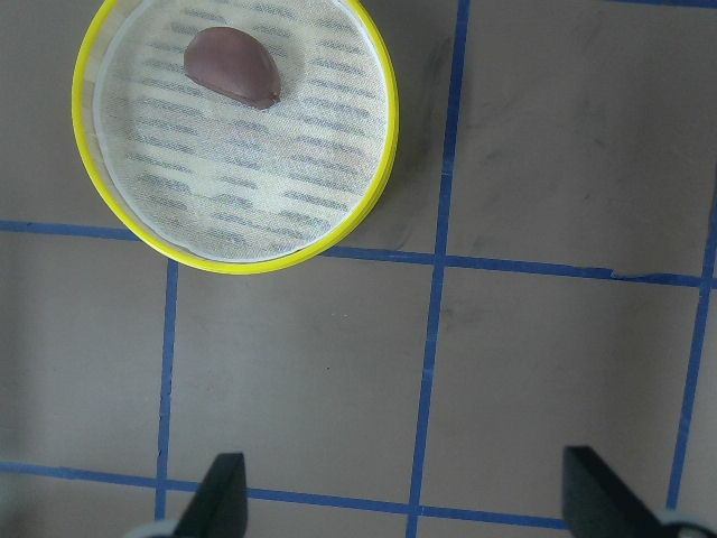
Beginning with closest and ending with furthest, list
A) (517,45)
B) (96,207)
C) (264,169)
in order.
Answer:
(264,169)
(517,45)
(96,207)

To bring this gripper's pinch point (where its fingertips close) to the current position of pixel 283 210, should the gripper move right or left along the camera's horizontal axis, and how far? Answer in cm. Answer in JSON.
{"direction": "left", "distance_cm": 7.2}

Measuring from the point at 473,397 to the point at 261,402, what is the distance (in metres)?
0.197

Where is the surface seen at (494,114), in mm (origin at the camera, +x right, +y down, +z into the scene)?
(113, -131, 451)

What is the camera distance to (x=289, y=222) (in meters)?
0.387

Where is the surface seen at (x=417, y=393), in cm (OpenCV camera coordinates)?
(4.8, 11.9, 47.8)

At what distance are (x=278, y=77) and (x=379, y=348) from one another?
246mm

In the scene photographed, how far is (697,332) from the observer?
461 millimetres

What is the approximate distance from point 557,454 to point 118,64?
0.488 metres

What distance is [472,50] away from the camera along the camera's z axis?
1.464 ft

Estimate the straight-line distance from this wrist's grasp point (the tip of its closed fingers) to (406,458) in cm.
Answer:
34.8

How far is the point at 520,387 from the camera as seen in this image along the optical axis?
0.473 metres

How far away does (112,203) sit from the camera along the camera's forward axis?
352 mm

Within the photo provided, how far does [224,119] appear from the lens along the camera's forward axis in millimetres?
389

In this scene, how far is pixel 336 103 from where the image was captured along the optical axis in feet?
1.246

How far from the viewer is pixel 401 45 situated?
0.449 m

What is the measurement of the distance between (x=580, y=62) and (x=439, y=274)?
21.8 centimetres

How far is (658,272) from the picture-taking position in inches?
18.01

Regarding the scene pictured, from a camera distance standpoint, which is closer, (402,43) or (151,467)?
(402,43)

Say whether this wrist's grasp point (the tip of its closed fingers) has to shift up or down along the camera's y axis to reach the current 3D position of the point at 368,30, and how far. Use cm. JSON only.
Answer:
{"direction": "up", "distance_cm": 21.4}

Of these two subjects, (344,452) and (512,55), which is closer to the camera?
(512,55)

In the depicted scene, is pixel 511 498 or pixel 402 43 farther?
pixel 511 498

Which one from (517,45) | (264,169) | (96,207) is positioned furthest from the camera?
(96,207)

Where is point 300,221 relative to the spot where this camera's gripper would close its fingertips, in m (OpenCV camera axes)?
(-0.059, -0.093, 0.228)

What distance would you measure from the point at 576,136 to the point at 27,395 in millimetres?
564

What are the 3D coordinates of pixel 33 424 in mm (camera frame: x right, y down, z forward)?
(-323, 154, 500)

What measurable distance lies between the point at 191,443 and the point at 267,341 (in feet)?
0.412
